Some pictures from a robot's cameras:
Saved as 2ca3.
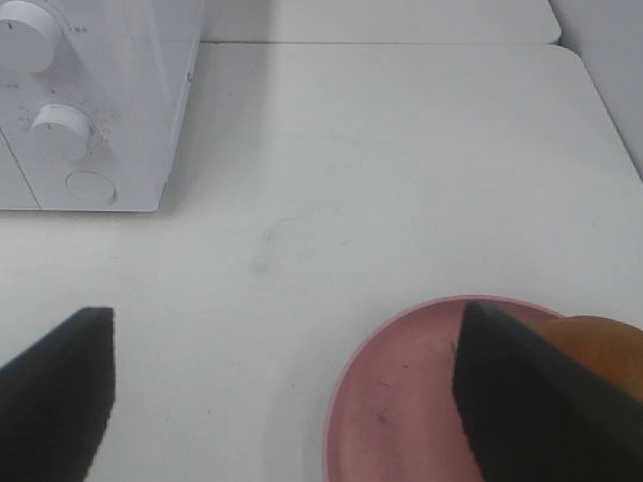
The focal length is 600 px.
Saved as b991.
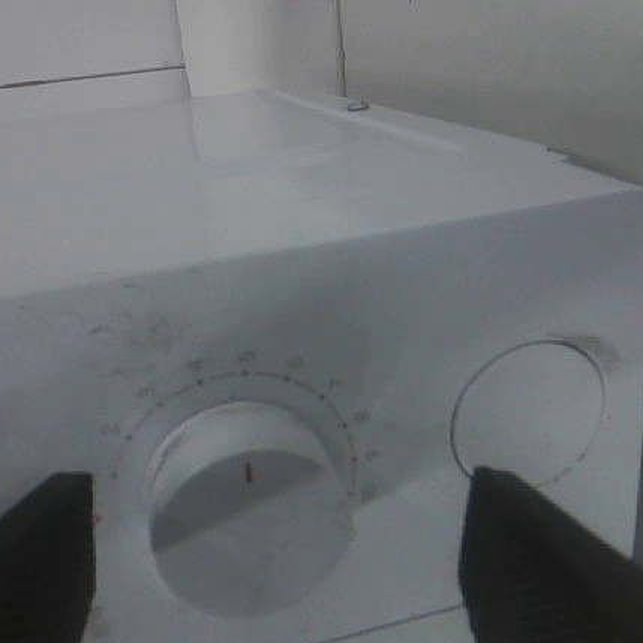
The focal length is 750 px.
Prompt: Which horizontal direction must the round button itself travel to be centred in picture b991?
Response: left

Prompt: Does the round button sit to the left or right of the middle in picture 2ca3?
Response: left

